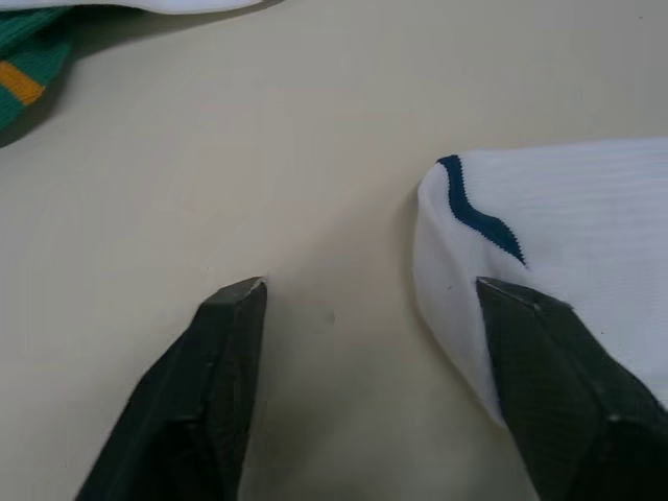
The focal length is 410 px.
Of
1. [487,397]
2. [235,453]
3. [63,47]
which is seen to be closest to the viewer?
[235,453]

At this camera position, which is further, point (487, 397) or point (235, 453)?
point (487, 397)

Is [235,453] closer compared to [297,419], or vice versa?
[235,453]

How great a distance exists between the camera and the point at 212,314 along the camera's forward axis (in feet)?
0.250

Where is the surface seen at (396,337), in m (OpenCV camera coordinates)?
(0.015, 0.021, 0.098)

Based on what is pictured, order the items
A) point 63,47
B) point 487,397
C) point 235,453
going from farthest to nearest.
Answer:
point 63,47
point 487,397
point 235,453

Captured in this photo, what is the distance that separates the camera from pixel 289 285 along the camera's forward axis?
106mm

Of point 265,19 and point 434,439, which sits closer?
point 434,439

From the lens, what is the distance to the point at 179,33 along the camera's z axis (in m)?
0.154

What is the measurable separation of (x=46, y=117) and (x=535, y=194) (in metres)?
0.154

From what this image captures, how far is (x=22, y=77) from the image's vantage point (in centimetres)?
12.2

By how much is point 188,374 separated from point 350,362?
4.3 cm

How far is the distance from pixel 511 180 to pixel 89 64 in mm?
148

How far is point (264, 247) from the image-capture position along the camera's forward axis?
0.111 m

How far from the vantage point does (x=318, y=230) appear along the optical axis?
11.3 cm

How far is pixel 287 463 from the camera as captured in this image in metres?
0.086

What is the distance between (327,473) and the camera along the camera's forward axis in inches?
3.36

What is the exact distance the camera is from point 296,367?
0.312 feet

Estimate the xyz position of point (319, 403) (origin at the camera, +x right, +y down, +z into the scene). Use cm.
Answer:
(-0.3, 3.4, 9.2)

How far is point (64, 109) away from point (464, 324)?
14.1 cm

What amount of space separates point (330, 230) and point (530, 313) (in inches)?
2.22

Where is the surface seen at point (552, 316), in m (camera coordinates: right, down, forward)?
(0.038, 0.012, 0.071)
